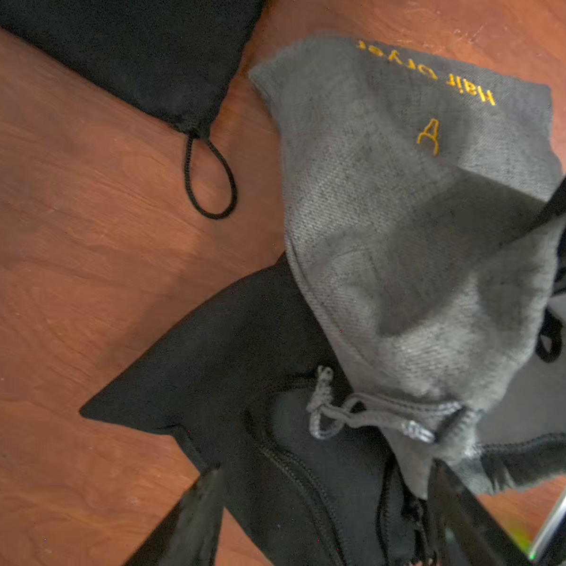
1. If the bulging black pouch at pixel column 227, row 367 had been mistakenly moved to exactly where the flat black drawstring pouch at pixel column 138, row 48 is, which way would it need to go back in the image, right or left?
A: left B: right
B
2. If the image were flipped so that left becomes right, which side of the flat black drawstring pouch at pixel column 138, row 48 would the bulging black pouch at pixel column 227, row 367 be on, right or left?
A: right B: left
B
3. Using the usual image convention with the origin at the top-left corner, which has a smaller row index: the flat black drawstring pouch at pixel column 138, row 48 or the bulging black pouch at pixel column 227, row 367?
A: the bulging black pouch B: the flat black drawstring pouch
B
